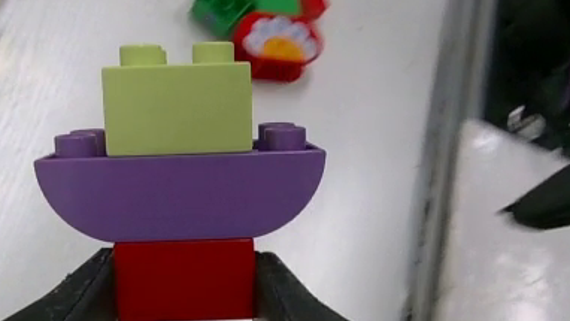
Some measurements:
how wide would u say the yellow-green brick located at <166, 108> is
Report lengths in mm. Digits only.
19

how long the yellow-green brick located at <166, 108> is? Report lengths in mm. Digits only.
32

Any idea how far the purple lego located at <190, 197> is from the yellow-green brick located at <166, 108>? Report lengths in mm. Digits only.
20

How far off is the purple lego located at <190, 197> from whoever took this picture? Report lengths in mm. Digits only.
129

